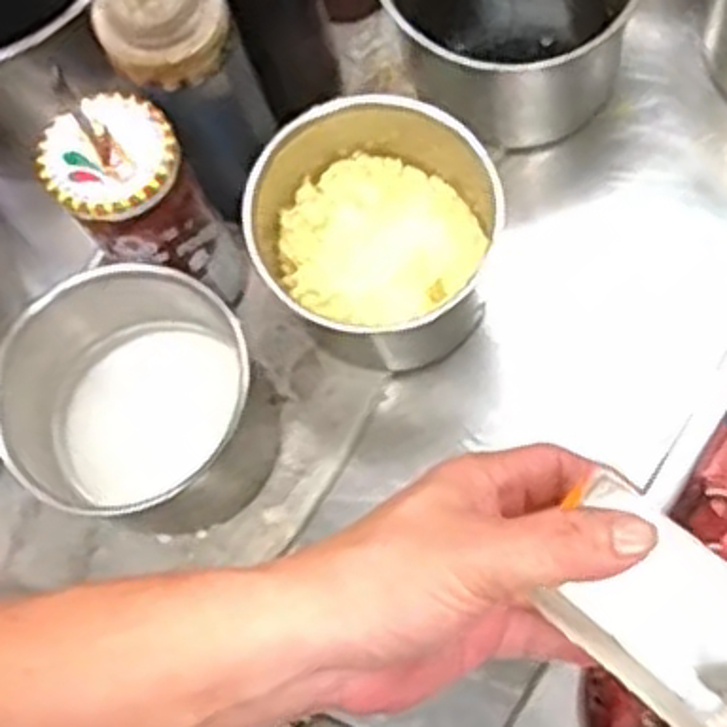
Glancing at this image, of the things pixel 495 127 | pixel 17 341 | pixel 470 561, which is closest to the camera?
pixel 470 561

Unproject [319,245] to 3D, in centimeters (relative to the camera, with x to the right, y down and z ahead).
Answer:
(-2.1, -6.0, 62.1)

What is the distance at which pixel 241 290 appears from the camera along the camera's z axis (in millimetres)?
662

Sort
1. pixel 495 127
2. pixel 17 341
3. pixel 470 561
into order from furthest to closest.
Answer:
pixel 495 127, pixel 17 341, pixel 470 561

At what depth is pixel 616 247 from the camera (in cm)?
66.1

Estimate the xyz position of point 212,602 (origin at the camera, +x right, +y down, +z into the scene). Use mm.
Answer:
(-48, 78, 382)

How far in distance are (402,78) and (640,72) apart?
0.498 ft

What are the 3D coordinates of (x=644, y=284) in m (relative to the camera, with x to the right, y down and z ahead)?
(0.162, -0.045, 0.654)

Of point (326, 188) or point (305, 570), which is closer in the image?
point (305, 570)

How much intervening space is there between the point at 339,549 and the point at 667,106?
408 mm

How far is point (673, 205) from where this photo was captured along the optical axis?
0.66 meters

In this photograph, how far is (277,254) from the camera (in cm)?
62.2

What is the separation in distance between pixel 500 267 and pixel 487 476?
0.26 metres

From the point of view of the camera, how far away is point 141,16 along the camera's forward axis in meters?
0.53

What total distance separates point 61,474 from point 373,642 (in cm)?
30.1

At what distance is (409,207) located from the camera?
2.081 feet

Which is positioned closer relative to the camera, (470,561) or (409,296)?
(470,561)

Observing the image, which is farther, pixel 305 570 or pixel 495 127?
pixel 495 127

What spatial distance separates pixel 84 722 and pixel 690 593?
22.2cm

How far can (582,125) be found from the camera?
0.67m

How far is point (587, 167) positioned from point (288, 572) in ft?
1.25

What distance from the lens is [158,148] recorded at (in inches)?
21.50

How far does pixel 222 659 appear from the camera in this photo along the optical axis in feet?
1.24
